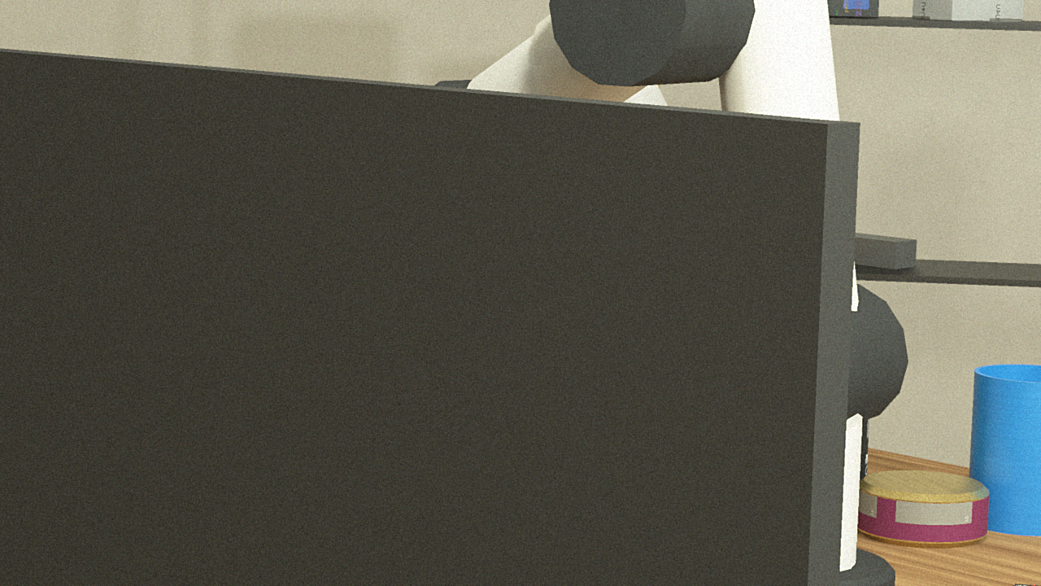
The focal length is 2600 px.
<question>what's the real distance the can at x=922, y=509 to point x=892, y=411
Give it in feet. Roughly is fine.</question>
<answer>10</answer>
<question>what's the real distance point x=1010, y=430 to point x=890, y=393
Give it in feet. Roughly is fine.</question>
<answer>1</answer>
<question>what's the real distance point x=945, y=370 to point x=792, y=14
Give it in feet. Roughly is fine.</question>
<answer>11</answer>
